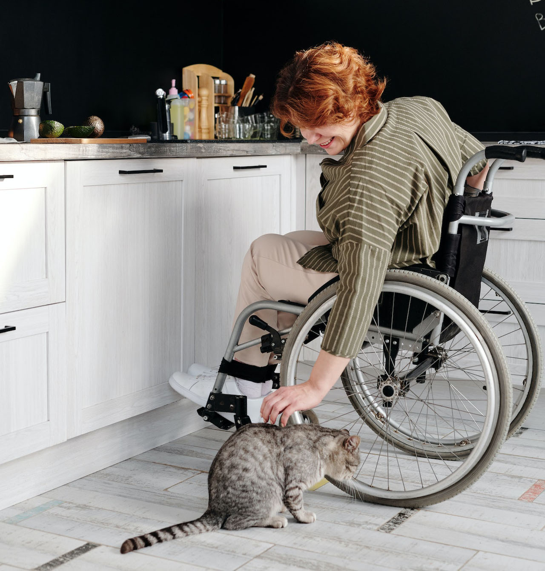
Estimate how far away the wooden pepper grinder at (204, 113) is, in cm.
349.2
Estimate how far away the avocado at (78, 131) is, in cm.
243.8
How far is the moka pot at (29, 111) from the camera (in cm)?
230.3
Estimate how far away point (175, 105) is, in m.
3.336
